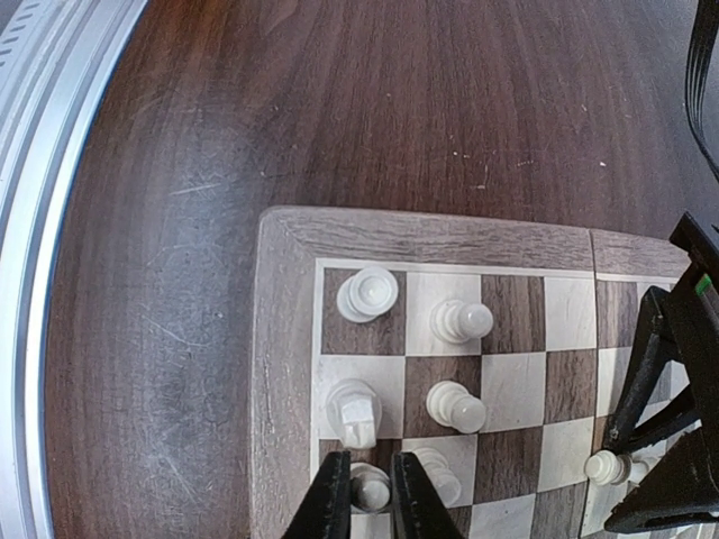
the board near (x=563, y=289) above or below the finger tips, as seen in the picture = above
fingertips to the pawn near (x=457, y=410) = right by 2.6 centimetres, up by 0.4 centimetres, forward by 1.9 centimetres
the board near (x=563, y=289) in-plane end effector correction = right by 8.1 centimetres, up by 2.0 centimetres
